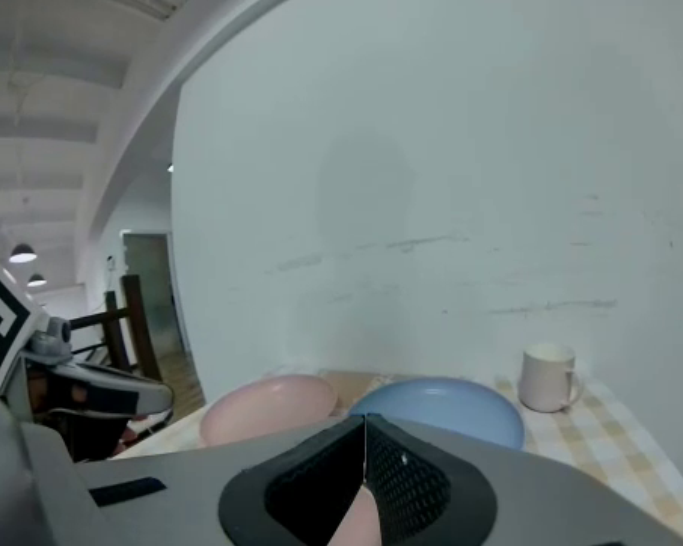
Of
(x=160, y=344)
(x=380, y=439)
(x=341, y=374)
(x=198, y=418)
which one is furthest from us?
(x=160, y=344)

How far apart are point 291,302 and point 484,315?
46.8 centimetres

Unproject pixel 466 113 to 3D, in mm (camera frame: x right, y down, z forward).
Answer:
(245, -335, 387)

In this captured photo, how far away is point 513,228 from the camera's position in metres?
0.360

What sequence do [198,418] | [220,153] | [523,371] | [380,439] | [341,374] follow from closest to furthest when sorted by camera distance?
[380,439]
[523,371]
[198,418]
[341,374]
[220,153]

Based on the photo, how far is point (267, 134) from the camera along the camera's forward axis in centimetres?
63.2

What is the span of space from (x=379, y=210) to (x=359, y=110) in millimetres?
255

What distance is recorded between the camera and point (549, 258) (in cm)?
32.7

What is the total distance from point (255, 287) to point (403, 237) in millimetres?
454

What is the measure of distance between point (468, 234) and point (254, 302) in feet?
1.983

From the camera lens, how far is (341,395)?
0.419 m

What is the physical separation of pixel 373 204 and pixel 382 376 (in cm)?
38.6

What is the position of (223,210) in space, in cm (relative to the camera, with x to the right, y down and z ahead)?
(-39.5, -21.6, 73.3)

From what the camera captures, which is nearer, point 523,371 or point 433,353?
point 523,371

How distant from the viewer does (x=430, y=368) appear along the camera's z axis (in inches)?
17.21

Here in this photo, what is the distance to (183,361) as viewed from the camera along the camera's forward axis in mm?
3385

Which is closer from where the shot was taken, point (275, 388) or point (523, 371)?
point (523, 371)

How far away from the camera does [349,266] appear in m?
0.524

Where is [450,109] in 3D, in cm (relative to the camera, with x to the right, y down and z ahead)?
(21.5, -35.0, 40.2)

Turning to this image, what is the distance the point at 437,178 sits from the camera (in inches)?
16.67

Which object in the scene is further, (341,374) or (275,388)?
(341,374)

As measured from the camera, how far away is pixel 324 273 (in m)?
0.555
